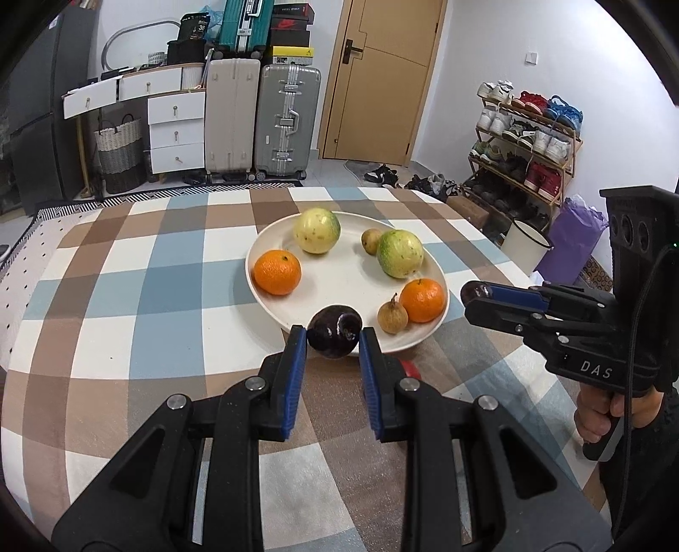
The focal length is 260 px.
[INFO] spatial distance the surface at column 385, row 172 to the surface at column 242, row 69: 1133 millimetres
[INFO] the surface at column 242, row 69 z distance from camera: 1031 millimetres
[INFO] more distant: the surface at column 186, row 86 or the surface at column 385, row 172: The surface at column 385, row 172
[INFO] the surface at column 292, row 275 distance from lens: 214 millimetres
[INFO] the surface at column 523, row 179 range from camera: 1116 millimetres
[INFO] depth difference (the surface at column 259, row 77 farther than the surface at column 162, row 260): 876 millimetres
